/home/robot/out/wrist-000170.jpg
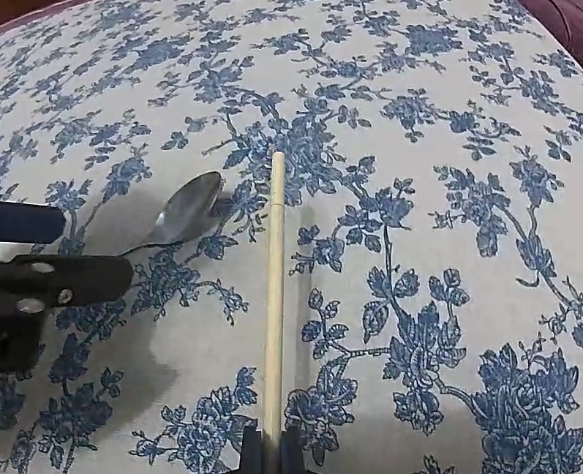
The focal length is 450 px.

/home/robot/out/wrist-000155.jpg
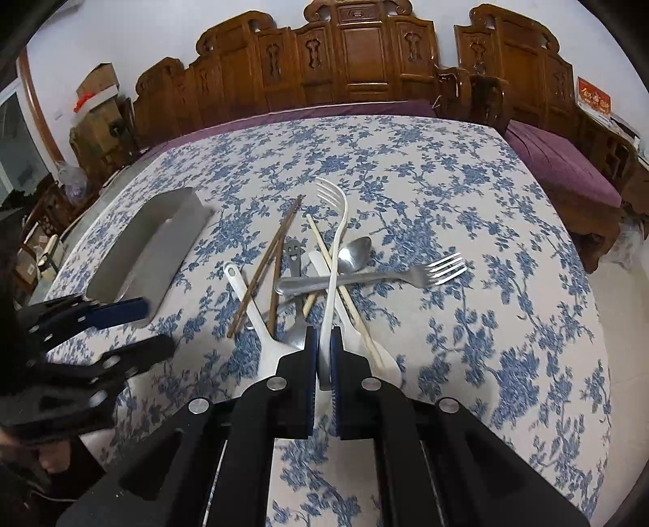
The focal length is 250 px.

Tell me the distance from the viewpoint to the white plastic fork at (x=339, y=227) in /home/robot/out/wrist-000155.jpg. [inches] Roughly 10.4 inches.
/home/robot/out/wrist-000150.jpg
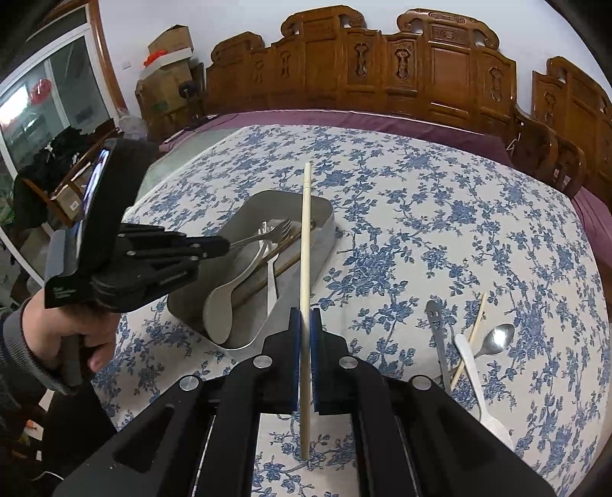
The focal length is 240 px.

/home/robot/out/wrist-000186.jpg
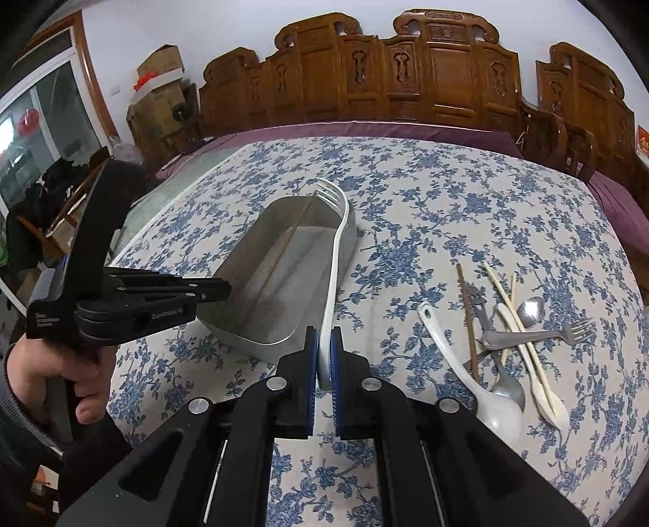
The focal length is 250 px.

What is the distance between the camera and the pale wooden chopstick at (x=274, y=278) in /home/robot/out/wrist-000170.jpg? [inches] Roughly 5.8 inches.
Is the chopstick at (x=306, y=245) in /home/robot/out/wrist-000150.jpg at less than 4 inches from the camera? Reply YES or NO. NO.
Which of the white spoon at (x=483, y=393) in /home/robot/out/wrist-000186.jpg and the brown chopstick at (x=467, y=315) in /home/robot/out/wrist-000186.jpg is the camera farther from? The brown chopstick.
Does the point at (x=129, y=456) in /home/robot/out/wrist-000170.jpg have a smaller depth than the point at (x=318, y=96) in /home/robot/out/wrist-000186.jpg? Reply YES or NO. YES.
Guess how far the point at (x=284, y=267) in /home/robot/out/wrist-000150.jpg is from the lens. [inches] Roughly 11.4 inches.
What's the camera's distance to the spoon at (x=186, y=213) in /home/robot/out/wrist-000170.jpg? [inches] Roughly 8.0 inches.
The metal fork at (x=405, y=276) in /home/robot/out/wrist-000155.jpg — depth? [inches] Roughly 8.8 inches.
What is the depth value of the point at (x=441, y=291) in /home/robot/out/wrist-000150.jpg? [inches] Roughly 9.3 inches.
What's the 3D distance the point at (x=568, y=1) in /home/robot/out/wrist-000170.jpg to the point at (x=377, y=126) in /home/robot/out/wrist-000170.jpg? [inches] Roughly 30.5 inches.
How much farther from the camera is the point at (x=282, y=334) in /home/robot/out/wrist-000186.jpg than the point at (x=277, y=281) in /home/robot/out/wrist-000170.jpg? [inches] 4.3 inches.
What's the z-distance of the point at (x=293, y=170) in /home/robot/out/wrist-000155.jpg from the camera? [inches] Roughly 15.4 inches.
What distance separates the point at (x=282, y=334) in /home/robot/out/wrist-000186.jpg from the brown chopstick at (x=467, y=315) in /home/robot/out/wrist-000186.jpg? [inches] Roughly 7.7 inches.
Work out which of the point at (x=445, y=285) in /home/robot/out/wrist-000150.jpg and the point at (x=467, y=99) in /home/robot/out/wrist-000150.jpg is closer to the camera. The point at (x=445, y=285) in /home/robot/out/wrist-000150.jpg.
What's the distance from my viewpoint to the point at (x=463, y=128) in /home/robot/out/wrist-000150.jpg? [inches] Roughly 32.0 inches.
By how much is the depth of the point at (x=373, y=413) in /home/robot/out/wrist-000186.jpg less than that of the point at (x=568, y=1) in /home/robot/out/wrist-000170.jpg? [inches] 24.0 inches.
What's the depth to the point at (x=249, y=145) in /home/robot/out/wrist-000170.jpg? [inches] Roughly 10.1 inches.
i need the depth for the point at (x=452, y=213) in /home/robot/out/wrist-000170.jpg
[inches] Roughly 8.2 inches.
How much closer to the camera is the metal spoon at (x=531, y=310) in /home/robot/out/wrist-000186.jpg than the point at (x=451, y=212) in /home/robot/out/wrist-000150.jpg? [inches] 4.9 inches.
